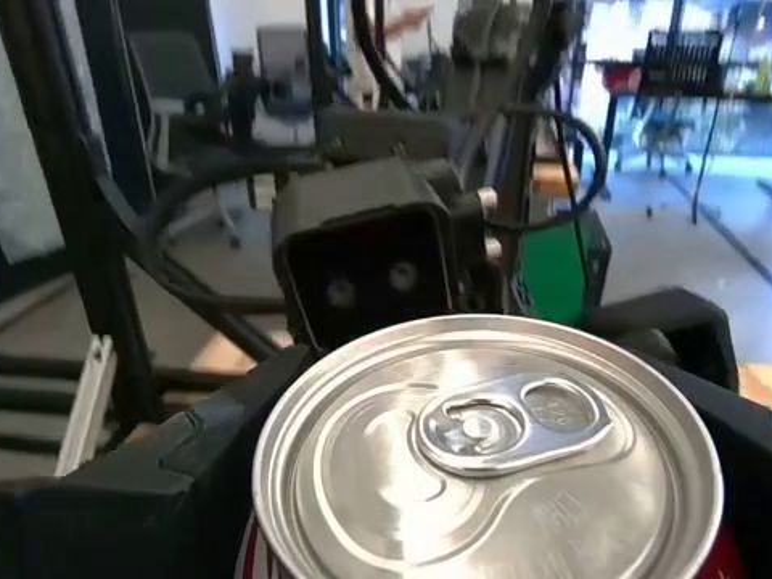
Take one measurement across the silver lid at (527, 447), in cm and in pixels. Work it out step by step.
Actual size ≈ 6.0 cm
Edges: (258, 447), (713, 447)
Size in pixels = 713 - 258 = 455 px
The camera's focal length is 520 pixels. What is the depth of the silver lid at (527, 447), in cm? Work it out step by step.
Depth = focal length · actual size / size in pixels = 520 · 6.0 / 455 = 6.9 cm
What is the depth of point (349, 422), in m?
0.069
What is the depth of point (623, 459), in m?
0.063
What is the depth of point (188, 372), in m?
0.596
